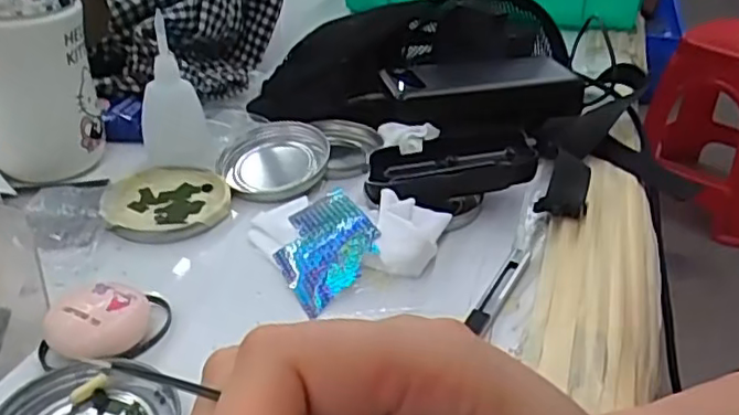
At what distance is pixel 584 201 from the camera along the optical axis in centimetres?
44.1

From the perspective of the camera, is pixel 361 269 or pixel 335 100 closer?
pixel 361 269

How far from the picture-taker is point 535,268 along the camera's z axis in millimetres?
403

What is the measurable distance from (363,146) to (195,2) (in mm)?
184

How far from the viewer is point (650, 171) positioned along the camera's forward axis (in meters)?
0.510

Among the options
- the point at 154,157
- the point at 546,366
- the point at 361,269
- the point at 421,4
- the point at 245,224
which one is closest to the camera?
the point at 546,366

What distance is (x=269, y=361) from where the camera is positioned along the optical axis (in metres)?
0.133

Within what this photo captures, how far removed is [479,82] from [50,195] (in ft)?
1.031

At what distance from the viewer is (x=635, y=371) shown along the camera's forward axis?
0.344 m

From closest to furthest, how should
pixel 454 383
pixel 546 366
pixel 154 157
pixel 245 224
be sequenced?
pixel 454 383
pixel 546 366
pixel 245 224
pixel 154 157

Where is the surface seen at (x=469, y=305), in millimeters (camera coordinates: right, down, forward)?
(54, 53, 378)

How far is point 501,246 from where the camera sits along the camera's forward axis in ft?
1.429

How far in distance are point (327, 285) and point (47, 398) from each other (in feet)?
0.479

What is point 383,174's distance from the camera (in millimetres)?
483

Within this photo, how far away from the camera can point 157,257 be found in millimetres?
405

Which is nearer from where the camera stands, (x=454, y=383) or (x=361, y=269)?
(x=454, y=383)

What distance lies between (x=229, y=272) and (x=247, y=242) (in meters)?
0.029

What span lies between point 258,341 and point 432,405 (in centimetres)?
3.8

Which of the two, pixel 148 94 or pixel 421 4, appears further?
pixel 421 4

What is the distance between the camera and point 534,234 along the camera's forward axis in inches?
17.25

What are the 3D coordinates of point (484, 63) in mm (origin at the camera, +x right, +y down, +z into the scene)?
(92, -115, 554)

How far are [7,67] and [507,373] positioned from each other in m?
0.411

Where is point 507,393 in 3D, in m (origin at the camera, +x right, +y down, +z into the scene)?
(0.030, 0.040, 0.149)
